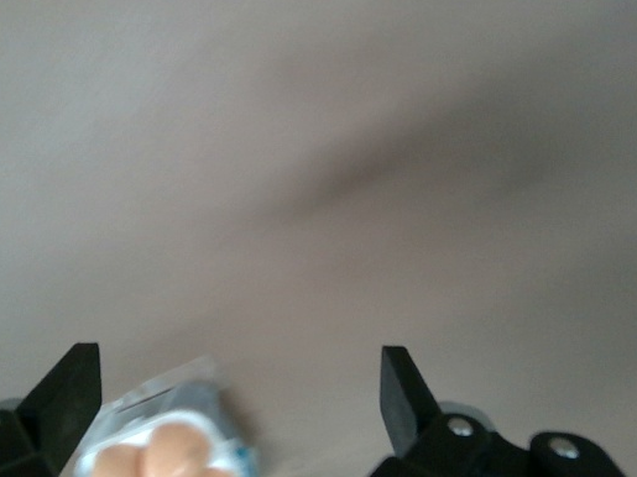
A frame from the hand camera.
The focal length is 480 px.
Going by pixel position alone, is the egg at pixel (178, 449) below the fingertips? Yes
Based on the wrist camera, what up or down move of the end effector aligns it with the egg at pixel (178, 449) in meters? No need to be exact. 0.13 down
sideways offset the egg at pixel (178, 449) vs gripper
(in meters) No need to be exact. 0.05 to the left
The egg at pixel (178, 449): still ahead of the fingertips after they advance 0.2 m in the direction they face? No
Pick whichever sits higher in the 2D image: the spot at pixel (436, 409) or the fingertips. The fingertips
